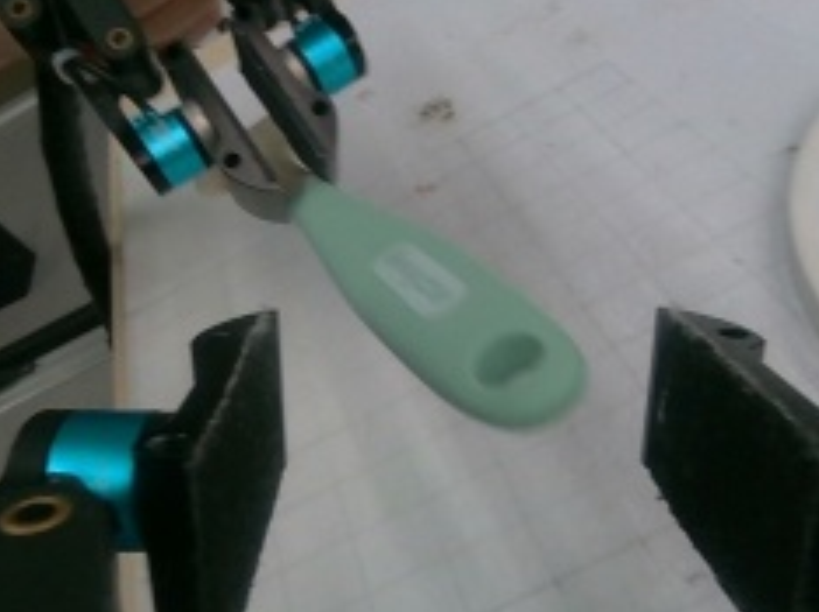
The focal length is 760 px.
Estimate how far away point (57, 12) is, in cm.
16.9
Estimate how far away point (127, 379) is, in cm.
31.6
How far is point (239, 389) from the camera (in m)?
0.085
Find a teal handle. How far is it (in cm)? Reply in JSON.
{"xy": [474, 337], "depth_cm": 9.1}
